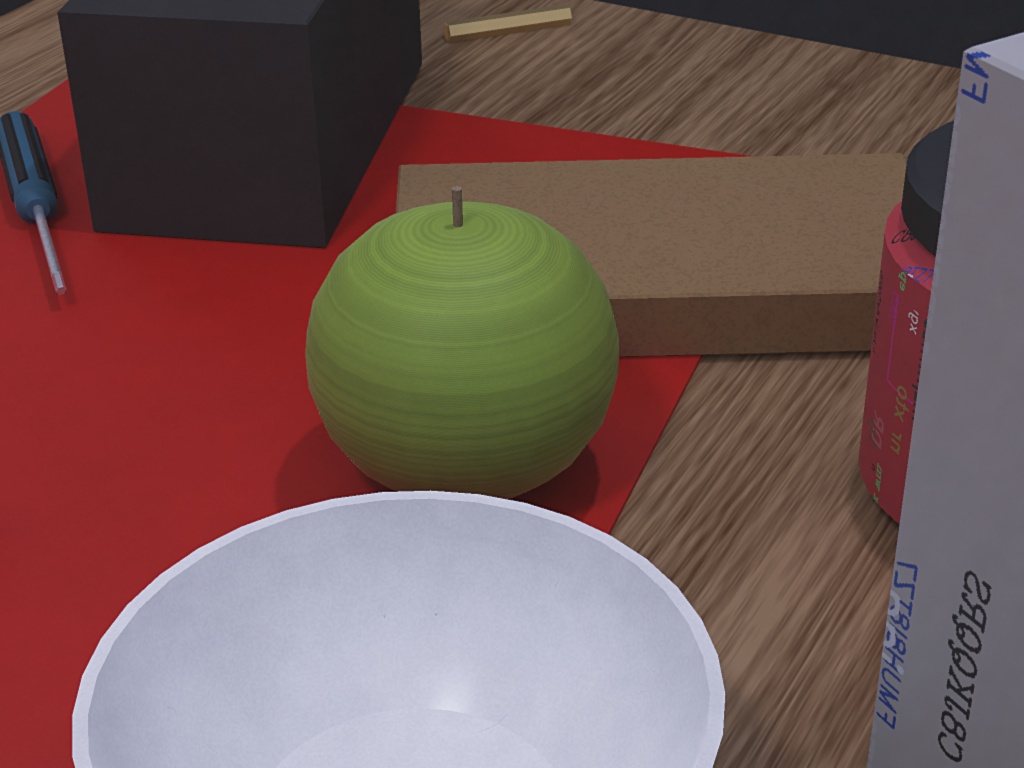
Prompt: Report the depth value at the screwdriver at pixel (30, 182).
Response: It's about 598 millimeters away.

Prompt: Report the depth value at the surface at (6, 157).
Response: It's about 622 millimeters away.

Prompt: Report the depth value at the box at pixel (233, 111).
Response: It's about 563 millimeters away.

